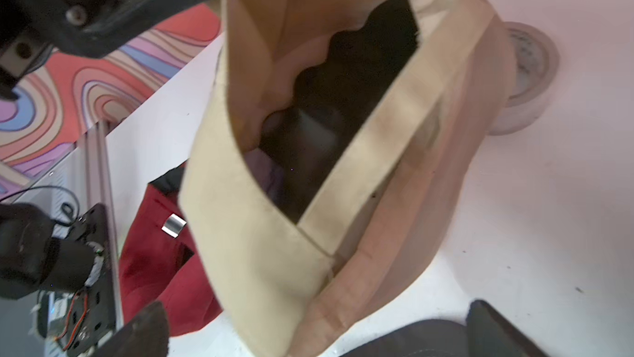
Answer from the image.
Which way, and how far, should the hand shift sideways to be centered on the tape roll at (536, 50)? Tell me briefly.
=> About 20.3 cm to the right, I think.
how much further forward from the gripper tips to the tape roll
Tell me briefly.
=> The tape roll: 23.8 cm.
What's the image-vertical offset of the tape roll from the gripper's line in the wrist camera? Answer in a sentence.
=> Moving 2.8 cm up aligns it.
